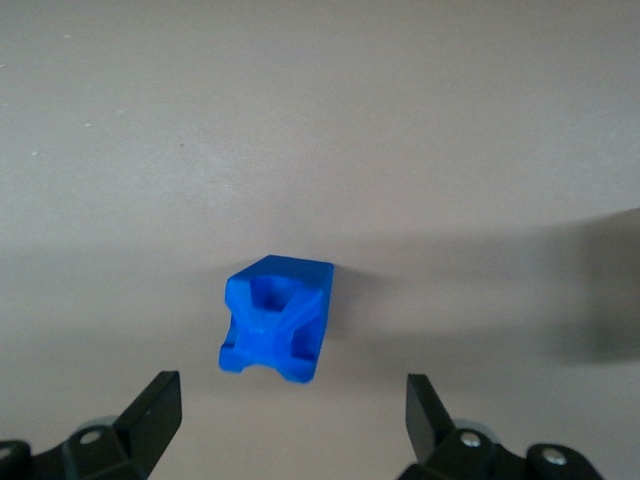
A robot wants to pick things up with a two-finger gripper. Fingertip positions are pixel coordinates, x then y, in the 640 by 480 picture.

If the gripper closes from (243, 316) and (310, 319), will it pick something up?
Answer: No

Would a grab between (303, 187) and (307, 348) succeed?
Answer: No

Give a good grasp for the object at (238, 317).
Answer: [[210, 309], [344, 325]]

